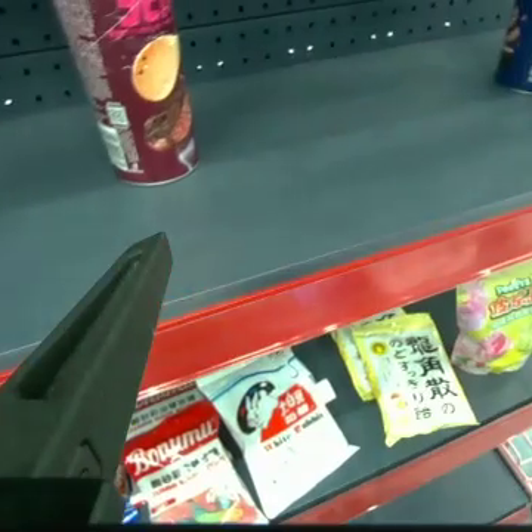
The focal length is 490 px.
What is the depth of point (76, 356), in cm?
8.9
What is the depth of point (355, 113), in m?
0.44
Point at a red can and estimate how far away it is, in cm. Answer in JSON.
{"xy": [120, 30], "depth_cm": 28.4}
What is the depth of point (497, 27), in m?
0.60
